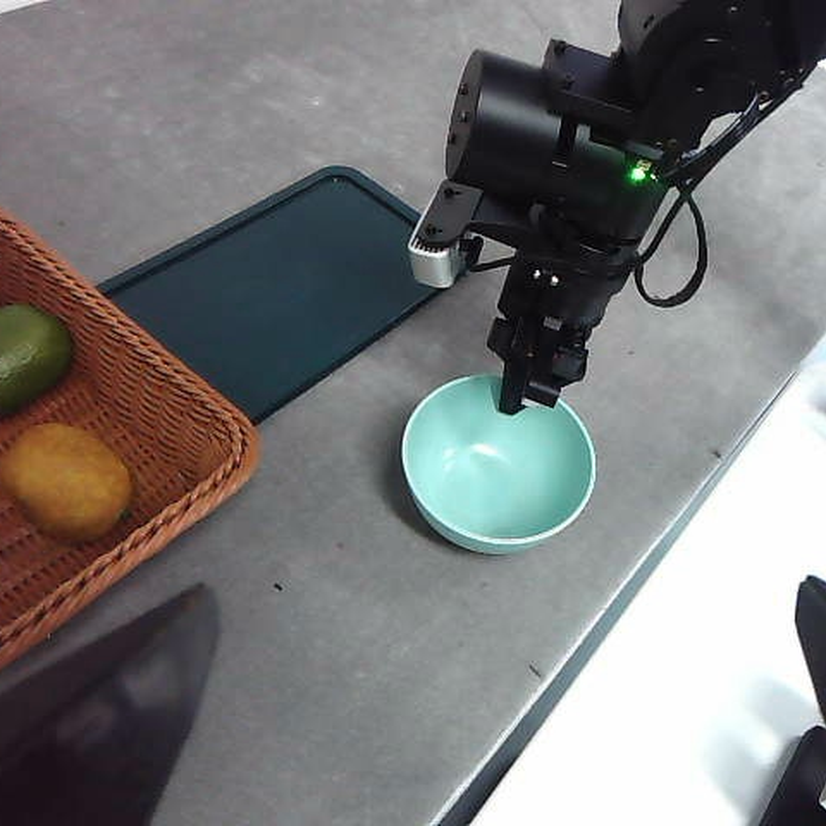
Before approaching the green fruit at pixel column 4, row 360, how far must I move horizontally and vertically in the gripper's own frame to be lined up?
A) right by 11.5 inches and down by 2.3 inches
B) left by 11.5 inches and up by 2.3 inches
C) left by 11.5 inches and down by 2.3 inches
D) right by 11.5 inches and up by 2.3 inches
C) left by 11.5 inches and down by 2.3 inches
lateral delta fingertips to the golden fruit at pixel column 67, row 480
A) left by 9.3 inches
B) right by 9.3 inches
A) left by 9.3 inches
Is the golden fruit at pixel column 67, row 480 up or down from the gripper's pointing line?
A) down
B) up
A) down
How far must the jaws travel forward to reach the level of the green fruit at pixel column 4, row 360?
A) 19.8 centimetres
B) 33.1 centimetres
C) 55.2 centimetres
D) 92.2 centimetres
B) 33.1 centimetres
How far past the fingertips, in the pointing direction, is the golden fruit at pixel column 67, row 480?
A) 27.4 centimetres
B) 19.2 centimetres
A) 27.4 centimetres
